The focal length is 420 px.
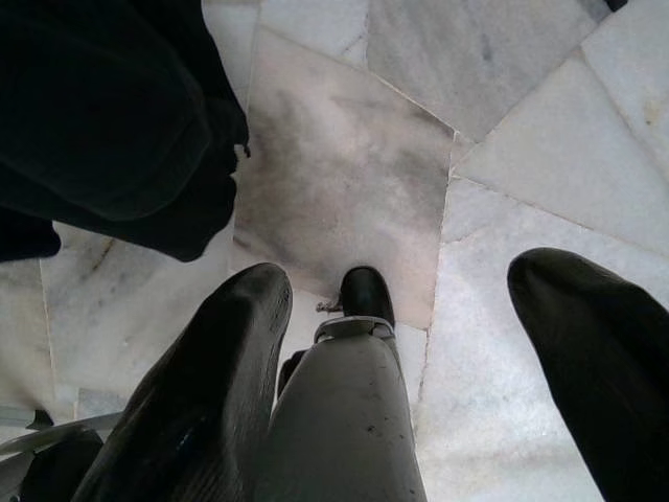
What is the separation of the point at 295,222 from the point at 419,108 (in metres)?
0.249

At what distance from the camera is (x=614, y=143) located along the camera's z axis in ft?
1.953

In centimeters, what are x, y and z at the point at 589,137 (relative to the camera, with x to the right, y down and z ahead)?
(36.1, -15.6, 59.8)

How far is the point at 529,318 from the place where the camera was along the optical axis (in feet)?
0.317

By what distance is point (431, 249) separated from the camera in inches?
24.38

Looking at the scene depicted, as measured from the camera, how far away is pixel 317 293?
64.1cm

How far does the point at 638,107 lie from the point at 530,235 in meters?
0.233

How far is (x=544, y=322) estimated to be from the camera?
0.090 m

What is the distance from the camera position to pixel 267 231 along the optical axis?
2.114ft

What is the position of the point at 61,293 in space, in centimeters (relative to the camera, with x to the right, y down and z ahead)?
(-44.5, 7.5, 67.8)

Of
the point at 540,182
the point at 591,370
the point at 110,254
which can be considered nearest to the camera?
the point at 591,370

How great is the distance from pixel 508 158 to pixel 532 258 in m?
0.566

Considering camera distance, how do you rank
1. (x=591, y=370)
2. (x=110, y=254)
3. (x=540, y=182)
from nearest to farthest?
(x=591, y=370)
(x=540, y=182)
(x=110, y=254)

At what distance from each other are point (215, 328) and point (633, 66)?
0.734m

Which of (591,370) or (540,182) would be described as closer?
(591,370)

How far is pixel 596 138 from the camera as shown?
0.597m

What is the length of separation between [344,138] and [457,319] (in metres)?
0.315

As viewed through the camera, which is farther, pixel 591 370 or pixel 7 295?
pixel 7 295

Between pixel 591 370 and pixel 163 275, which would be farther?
pixel 163 275

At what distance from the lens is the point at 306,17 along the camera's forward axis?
0.637 m

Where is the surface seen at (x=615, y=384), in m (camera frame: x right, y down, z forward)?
(0.045, 0.022, 0.068)

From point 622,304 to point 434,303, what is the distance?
565 mm

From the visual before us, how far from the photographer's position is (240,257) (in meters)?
0.649
